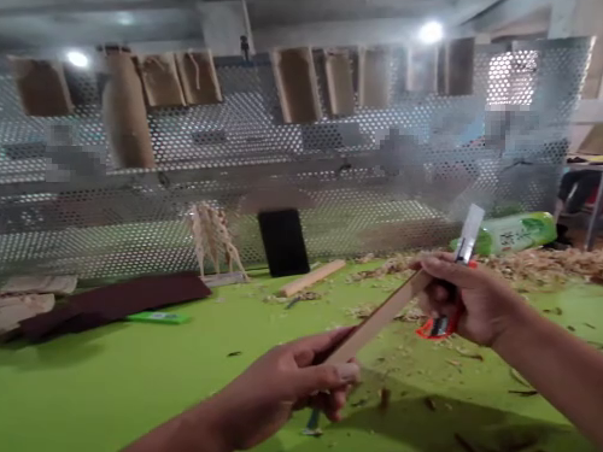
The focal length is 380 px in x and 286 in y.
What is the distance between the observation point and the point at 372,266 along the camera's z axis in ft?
2.487

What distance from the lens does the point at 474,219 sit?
360 millimetres

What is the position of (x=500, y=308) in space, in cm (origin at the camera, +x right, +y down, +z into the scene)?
(17.8, 9.8, 32.4)

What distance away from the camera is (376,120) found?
7378mm

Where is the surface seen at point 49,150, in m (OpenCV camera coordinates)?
(-5.002, -1.944, 8.175)

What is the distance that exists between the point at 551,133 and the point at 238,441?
0.846 meters

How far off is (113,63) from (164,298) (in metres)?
0.491

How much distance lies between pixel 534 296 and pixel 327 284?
0.339 metres

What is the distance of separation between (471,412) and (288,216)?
1.748 feet

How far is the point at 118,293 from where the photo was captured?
72.3 cm

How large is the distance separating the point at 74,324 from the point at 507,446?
0.619 m

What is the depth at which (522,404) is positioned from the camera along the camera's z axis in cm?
33.4

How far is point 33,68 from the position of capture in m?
0.602

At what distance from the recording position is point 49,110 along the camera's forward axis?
2.067 ft

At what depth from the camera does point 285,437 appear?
327mm

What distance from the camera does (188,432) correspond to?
0.818 ft

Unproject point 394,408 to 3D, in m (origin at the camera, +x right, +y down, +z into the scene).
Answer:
(0.092, 0.239, 0.351)
